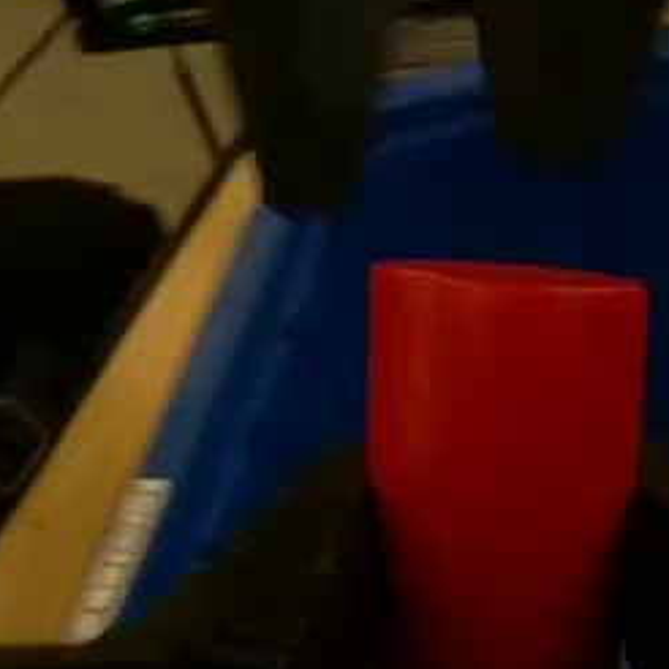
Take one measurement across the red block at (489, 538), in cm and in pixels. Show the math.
Real size ≈ 2.4 cm
Edges: (386, 536), (615, 542)
Size in pixels = sqrt((615 - 386)^2 + (542 - 536)^2) = 229 px
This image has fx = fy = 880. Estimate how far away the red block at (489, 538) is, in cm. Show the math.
Distance = focal length * real size / size in pixels = 880 * 2.4 / 229 = 9.2 cm
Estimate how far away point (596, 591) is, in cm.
9.1
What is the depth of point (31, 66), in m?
2.38
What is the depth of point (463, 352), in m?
0.09
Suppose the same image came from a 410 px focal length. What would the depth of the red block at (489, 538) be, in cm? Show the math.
Distance = focal length * real size / size in pixels = 410 * 2.4 / 229 = 4.3 cm
